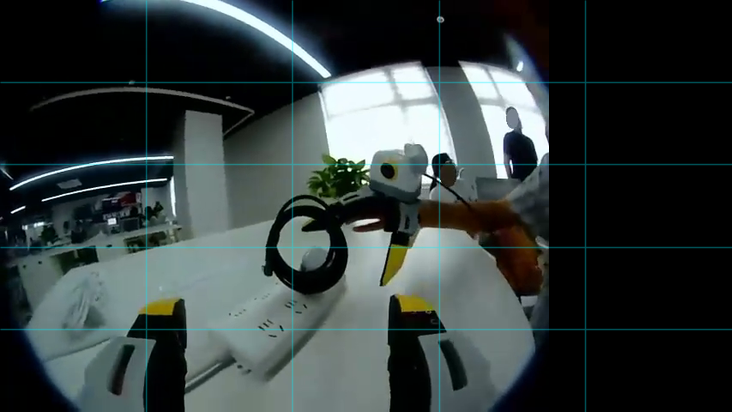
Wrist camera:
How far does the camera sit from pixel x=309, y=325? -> Its depth is about 0.17 metres.
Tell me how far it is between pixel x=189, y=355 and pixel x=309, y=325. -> The distance is about 0.14 metres.
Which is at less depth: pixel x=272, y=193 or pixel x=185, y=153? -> Pixel x=185, y=153 is nearer.
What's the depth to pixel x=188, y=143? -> 2.56 metres or so.
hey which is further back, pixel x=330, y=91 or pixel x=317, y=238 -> Pixel x=330, y=91 is farther.
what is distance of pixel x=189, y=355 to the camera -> Estimated at 0.14 metres.
